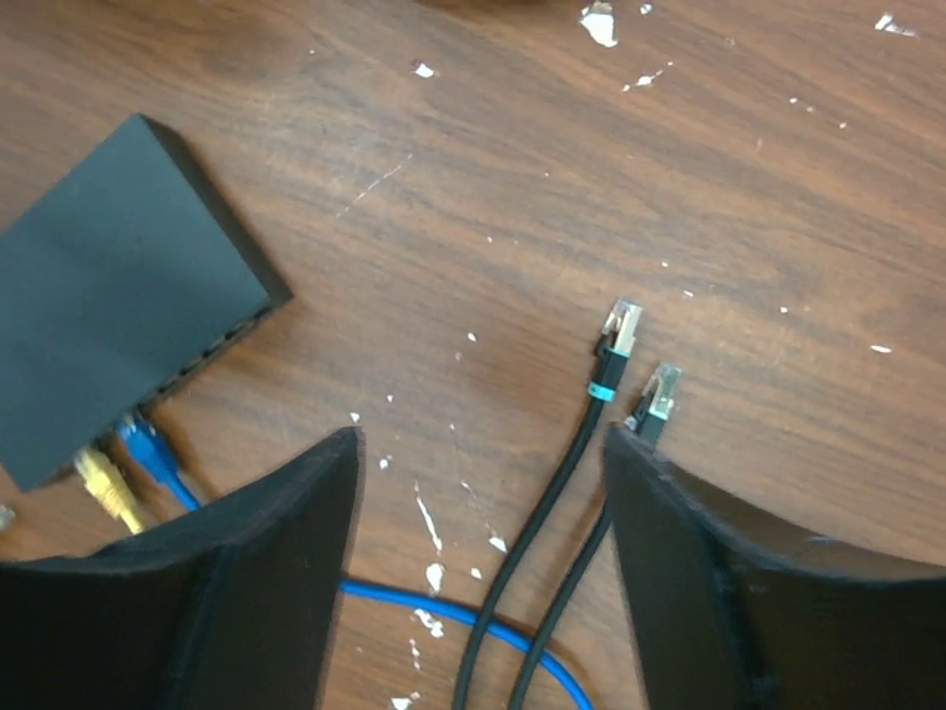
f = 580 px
If I widen the canvas only on the side opposite where the yellow plug lies relative to the gripper, do I extend the left or right edge?
right
If the yellow plug switched sides relative to the gripper, would it end up on the camera's right?
yes
Is there more horizontal room between the black box located at (133, 274) and the right edge of the photo than between it and the left edge?
yes
